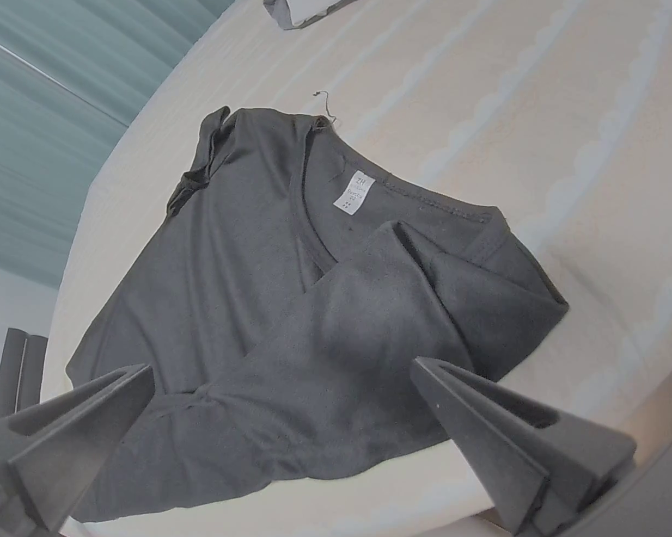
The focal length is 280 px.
(1) Estimate how far from the lens the spot at column 511, row 294 is. Round it.
Solution: About 13 centimeters
(2) Give the depth of the spot at column 330, row 270 relative to the camera. Round it.
Solution: About 19 centimeters
(3) Along the viewing direction, how far away is the spot at column 513, row 96? Round it.
Solution: About 16 centimeters
(4) From the camera's point of view, which is nearer: the spot at column 81, row 94 or the spot at column 450, row 315?
Solution: The spot at column 450, row 315
(5) In this picture, how far from the camera is the spot at column 434, row 281? Round it.
Solution: About 15 centimeters
